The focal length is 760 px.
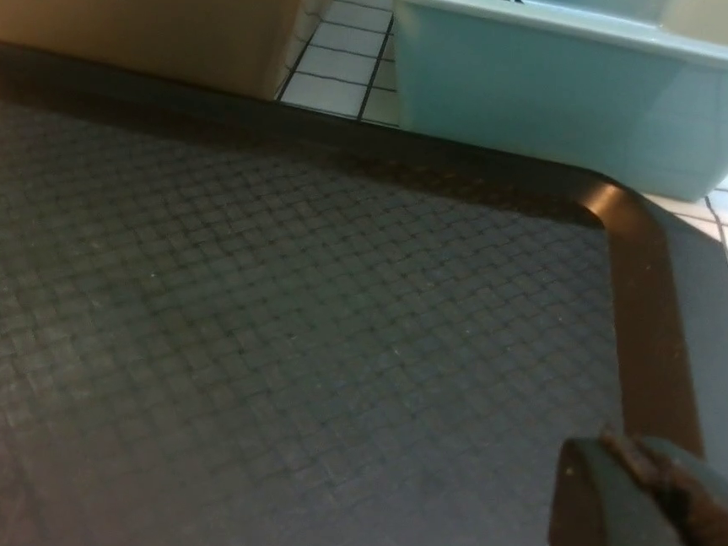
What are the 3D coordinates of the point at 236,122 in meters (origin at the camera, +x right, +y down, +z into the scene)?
(-0.068, -0.080, 0.406)

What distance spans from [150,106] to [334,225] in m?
0.133

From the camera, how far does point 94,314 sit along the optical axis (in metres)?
0.291

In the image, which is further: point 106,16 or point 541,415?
point 106,16

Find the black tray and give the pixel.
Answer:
(160, 271)

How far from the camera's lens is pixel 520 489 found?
257 mm

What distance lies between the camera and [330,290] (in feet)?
1.046

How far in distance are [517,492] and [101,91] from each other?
300mm

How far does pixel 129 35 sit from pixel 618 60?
24.2cm

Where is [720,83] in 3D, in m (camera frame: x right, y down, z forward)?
(0.157, -0.084, 0.348)

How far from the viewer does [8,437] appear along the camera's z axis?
0.245 m

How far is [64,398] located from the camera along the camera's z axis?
260 mm

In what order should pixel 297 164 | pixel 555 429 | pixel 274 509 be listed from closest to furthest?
pixel 274 509 < pixel 555 429 < pixel 297 164

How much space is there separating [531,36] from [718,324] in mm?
150

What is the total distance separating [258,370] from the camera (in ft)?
0.923

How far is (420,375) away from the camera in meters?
0.290

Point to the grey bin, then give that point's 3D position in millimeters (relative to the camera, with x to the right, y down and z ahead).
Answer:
[142, 18], at (-112, -129, 389)

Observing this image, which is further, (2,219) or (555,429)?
(2,219)

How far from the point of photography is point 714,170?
0.391m
